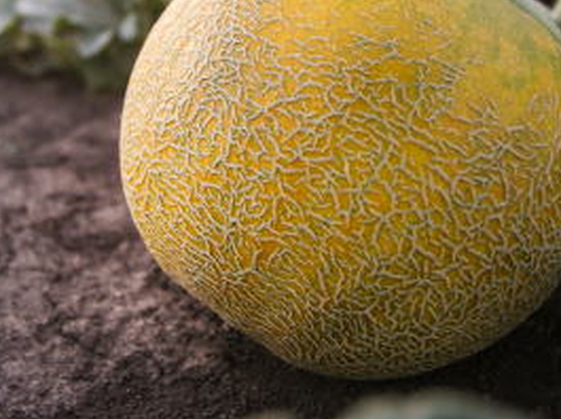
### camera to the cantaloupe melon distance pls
The camera is 12.5 inches from the cantaloupe melon.

